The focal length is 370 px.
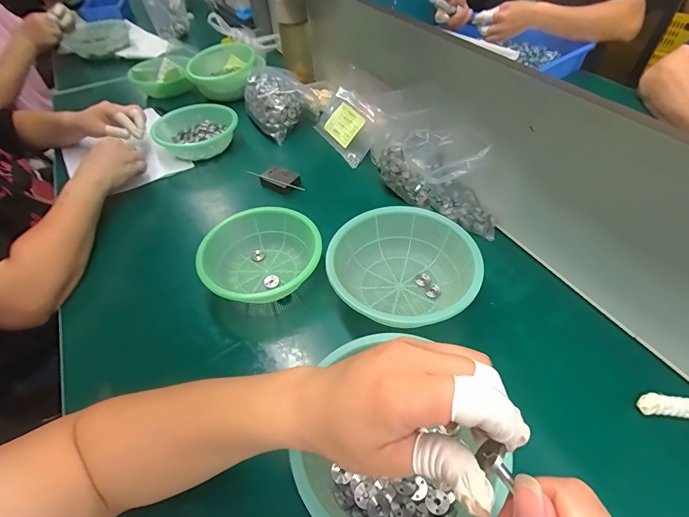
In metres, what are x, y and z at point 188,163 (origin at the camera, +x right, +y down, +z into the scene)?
(-0.311, -0.190, 0.743)

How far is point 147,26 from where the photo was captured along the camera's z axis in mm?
1498

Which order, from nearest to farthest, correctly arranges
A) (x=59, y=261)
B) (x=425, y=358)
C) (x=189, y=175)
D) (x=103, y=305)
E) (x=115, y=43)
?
(x=425, y=358) < (x=59, y=261) < (x=103, y=305) < (x=189, y=175) < (x=115, y=43)

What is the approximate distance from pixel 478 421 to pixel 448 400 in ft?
0.052

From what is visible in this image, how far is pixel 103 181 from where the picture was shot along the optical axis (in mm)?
624

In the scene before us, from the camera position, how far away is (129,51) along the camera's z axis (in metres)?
1.171

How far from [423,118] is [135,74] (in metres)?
0.805

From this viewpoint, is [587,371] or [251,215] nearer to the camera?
[587,371]

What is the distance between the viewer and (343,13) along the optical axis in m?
0.815

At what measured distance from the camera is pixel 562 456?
0.354m

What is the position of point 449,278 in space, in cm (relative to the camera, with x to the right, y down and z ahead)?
(14.2, 2.7, 50.7)

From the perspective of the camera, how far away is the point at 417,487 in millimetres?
342

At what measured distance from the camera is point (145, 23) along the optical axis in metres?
1.469

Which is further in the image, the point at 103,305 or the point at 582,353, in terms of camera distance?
the point at 103,305

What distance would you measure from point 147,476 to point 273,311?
250 mm

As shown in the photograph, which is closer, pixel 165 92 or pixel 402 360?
pixel 402 360

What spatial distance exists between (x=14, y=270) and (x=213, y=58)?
0.745m

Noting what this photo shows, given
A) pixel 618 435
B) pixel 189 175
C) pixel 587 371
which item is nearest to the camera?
pixel 618 435

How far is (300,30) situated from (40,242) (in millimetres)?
701

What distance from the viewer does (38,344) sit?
0.650 metres

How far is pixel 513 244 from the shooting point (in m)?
0.561

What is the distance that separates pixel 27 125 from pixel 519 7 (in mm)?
1091

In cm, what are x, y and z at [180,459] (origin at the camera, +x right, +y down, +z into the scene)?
(-12.6, 15.4, 28.6)
